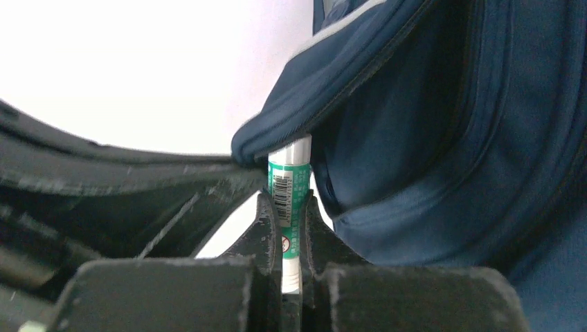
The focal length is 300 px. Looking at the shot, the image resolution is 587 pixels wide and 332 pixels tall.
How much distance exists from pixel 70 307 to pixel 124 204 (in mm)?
110

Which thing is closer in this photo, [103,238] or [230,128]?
[103,238]

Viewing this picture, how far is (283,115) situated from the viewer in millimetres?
125

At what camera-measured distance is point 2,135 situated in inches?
4.16

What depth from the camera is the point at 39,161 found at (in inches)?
4.17

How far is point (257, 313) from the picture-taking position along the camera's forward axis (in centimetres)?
3.9

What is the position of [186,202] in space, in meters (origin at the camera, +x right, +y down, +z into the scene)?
(-0.054, 0.018, 0.146)

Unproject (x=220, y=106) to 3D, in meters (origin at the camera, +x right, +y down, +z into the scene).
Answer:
(-0.131, -0.104, 0.518)

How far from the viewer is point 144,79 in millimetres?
451

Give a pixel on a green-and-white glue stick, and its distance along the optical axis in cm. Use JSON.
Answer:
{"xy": [289, 181], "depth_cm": 12.9}

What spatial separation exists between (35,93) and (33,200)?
1.378 feet

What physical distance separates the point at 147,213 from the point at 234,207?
0.043 meters

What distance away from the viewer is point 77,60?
40.7 centimetres

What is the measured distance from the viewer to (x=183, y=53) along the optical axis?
1.476ft

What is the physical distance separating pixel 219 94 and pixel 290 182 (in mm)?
417

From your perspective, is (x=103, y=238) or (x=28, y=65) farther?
(x=28, y=65)

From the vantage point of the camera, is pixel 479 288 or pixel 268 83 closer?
pixel 479 288

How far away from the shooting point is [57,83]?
0.413 meters
